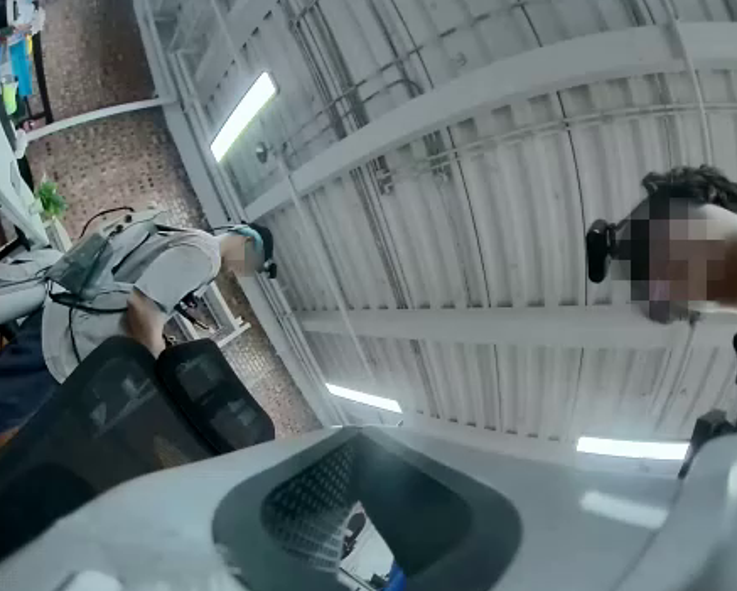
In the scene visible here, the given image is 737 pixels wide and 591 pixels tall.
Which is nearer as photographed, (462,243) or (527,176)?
(527,176)

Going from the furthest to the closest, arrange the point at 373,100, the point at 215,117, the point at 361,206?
the point at 215,117, the point at 361,206, the point at 373,100

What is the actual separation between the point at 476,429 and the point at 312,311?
2.52 meters

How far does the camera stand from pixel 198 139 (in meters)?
2.49

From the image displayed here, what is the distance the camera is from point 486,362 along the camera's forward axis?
226.9 cm

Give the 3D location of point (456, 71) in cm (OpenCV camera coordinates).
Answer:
(59.0, -143.8, 130.1)

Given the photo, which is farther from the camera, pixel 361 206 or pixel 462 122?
pixel 361 206

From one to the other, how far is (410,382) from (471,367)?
889 millimetres

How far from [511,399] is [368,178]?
248.2 centimetres

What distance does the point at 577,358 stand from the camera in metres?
1.73

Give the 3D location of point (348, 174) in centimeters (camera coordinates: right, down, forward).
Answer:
(-16.9, -107.2, 212.7)

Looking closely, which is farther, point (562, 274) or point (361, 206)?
point (361, 206)

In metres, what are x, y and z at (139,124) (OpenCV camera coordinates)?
(-2.745, -2.107, 2.046)

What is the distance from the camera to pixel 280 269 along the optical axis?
343.7 centimetres

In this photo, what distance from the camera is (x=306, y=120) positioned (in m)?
2.04

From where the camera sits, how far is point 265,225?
3.13m

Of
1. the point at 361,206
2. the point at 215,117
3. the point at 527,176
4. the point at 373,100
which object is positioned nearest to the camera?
the point at 527,176

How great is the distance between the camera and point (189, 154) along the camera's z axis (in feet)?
8.31

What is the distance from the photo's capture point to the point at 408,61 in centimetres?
139.2

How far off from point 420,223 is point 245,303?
2375 millimetres

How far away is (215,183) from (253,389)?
270.2 cm

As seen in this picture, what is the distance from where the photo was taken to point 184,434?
17.53 inches

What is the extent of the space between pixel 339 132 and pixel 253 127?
1.23 meters
